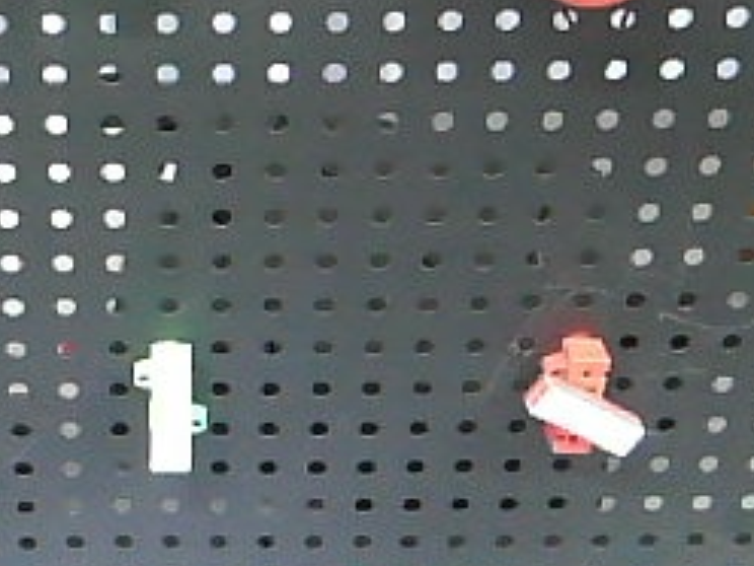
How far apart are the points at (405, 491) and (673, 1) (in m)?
0.182
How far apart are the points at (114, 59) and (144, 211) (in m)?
0.049
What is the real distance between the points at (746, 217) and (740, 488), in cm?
10.4
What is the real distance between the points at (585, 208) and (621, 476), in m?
0.107
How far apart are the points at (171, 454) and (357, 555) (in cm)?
8.5
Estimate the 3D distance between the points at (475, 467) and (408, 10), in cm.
16.3
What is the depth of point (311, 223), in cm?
44.3
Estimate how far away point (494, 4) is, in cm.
41.1
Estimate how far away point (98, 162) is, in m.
0.434
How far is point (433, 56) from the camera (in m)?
0.417
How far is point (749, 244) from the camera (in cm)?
45.2
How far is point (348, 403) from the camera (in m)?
0.473
